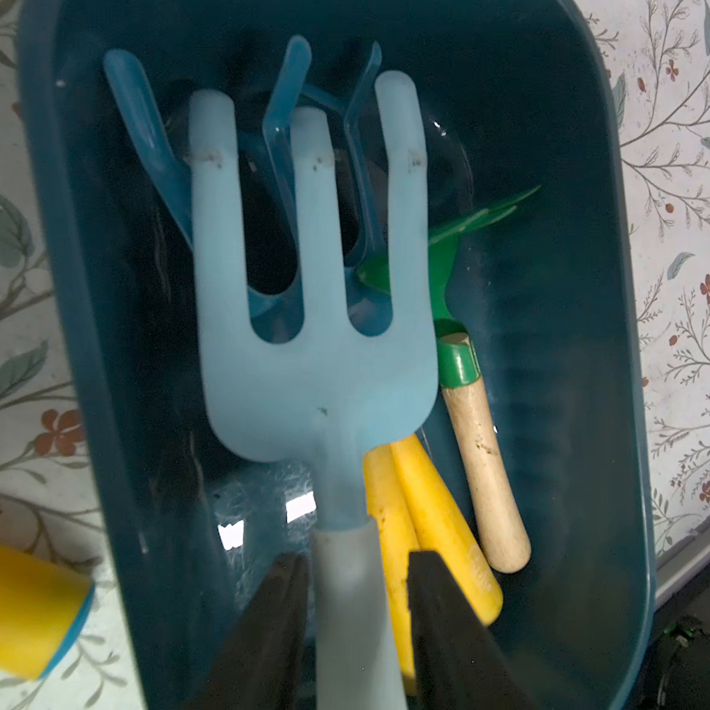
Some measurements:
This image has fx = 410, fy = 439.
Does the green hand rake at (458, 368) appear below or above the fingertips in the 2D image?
above
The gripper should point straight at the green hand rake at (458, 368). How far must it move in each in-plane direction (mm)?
right: 36 millimeters; up: 7 millimeters
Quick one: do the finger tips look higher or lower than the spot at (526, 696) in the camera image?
higher
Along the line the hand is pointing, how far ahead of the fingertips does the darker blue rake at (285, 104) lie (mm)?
about 63 millimeters
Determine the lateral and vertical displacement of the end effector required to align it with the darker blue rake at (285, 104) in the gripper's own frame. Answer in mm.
left: 22 millimeters; up: 93 millimeters
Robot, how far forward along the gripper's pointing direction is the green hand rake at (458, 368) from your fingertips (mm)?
about 77 millimeters
